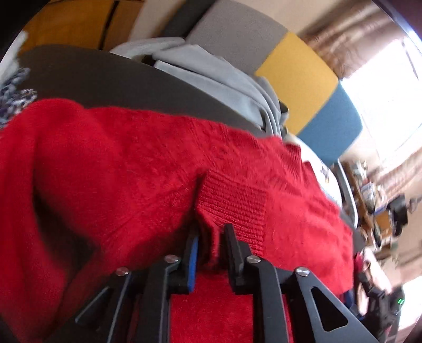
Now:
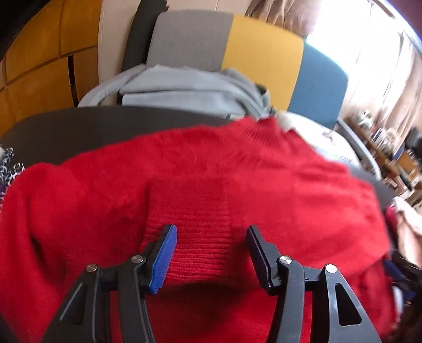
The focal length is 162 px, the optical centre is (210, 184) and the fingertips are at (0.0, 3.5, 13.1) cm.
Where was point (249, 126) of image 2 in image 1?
[279, 147]
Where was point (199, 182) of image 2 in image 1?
[247, 189]
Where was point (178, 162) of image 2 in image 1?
[225, 159]
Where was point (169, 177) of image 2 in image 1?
[220, 174]
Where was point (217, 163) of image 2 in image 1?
[256, 173]
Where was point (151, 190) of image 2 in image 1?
[204, 181]
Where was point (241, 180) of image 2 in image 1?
[276, 197]
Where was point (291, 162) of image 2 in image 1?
[304, 192]
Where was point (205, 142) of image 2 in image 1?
[248, 149]
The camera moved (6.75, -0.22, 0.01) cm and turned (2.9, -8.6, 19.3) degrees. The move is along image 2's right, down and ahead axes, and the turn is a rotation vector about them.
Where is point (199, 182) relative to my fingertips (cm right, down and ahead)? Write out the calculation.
Same point in image 1: (247, 189)
Lens distortion: small
Corrected for the turn = (247, 189) rotated by (-2.9, 8.6, -19.3) degrees = (274, 180)
Shift in x = 274 − 199 = 75 px
Pixels from centre = 274 − 210 = 64 px
Depth = (focal length × move right − pixels from centre × move ahead) ÷ shift = (162 × 6.75 − 64 × 0.01) ÷ 75 = (1093.5 − 0.64) ÷ 75 = 1092.86 ÷ 75 = 14.6 cm
Right of the camera = (x − centre x) × depth ÷ focal length = (199 − 210) × 14.6 ÷ 162 = -1.0 cm
Down from the camera = (y − centre y) × depth ÷ focal length = (182 − 184) × 14.6 ÷ 162 = -0.2 cm
From the fingertips = (right, down, depth) − fingertips = (-1.0, -0.2, 14.6) − (0.0, 3.5, 13.1) = (-1.0, -3.7, 1.5) cm
If I closed now, would that point be between the fingertips? no
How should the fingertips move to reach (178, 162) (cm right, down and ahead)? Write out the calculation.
Same point in image 1: (225, 159)
Lens distortion: small
Corrected for the turn = (225, 159) rotated by (-2.9, 8.6, -19.3) degrees = (241, 159)
Shift in x = 241 − 178 = 63 px
Pixels from centre = 241 − 210 = 31 px
Depth = (focal length × move right − pixels from centre × move ahead) ÷ shift = (162 × 6.75 − 31 × 0.01) ÷ 63 = (1093.5 − 0.31) ÷ 63 = 1093.19 ÷ 63 = 17.4 cm
Right of the camera ≈ -3.5 cm
Down from the camera ≈ -2.5 cm
From the fingertips = (right, down, depth) − fingertips = (-3.5, -2.5, 17.4) − (0.0, 3.5, 13.1) = (-3.5, -6.0, 4.3) cm
If I closed now, would that point be between the fingertips? no
